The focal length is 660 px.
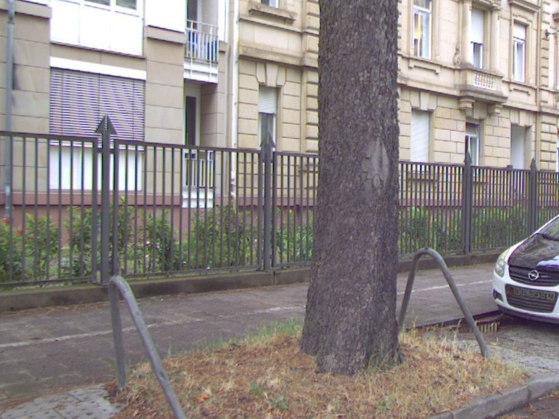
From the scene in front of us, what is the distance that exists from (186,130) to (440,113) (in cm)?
860

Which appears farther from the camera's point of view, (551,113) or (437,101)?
(551,113)

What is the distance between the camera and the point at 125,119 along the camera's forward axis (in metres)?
14.8

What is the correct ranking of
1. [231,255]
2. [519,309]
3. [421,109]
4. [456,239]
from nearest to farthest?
[519,309] < [231,255] < [456,239] < [421,109]

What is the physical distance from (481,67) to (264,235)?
50.1 ft

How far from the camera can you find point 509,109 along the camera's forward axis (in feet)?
80.2

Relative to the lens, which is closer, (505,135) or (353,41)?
(353,41)

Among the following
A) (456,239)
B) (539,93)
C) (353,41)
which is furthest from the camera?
(539,93)

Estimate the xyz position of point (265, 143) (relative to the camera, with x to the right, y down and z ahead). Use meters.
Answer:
(-0.20, -0.96, 9.97)

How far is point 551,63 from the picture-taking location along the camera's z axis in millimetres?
26188

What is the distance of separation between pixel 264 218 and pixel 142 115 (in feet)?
20.4

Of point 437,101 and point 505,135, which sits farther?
point 505,135

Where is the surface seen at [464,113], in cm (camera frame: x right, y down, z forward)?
(643, -321, 2264)

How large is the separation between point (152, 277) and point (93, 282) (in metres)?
1.78

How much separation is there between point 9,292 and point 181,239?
12.6 ft

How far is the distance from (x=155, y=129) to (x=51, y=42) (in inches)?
110

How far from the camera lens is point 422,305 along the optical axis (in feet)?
27.2

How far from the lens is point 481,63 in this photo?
2365 cm

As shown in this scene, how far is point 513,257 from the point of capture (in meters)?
7.63

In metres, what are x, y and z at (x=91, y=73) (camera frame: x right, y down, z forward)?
(-3.98, -2.80, 14.33)

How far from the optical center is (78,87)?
14.2m

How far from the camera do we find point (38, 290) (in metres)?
7.71

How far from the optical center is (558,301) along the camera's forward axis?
7.07 meters
